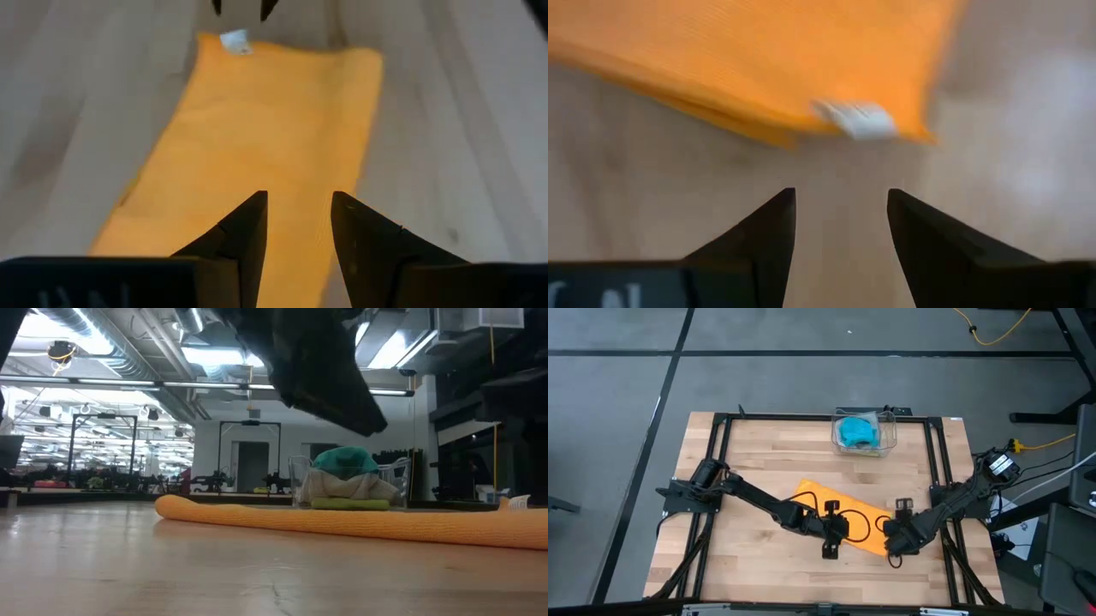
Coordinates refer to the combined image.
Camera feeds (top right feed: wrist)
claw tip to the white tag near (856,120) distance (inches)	1.4
